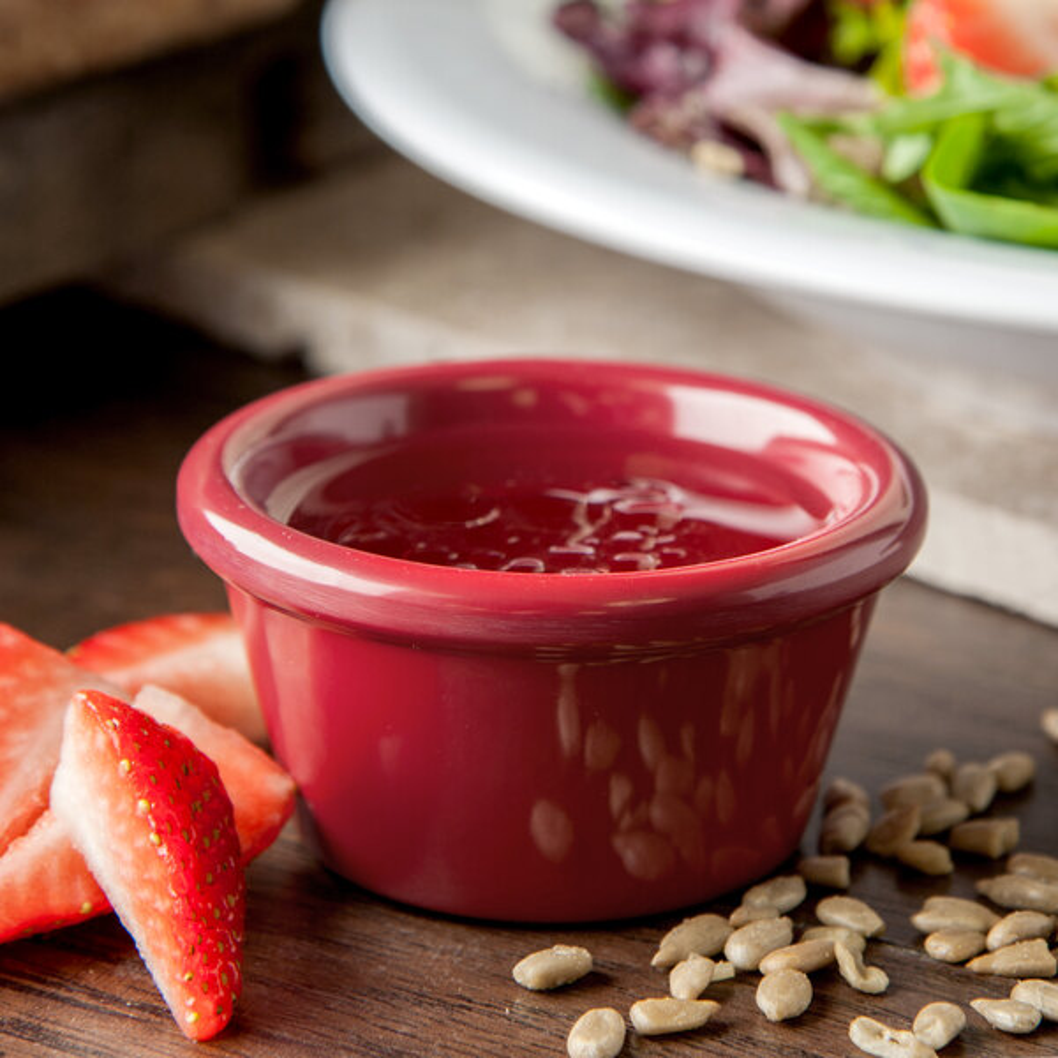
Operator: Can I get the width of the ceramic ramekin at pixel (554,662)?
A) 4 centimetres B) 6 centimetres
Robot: B
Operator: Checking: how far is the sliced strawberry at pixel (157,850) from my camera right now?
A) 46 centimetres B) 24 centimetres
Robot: B
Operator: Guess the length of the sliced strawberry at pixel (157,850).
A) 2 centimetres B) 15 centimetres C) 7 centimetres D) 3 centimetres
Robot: D
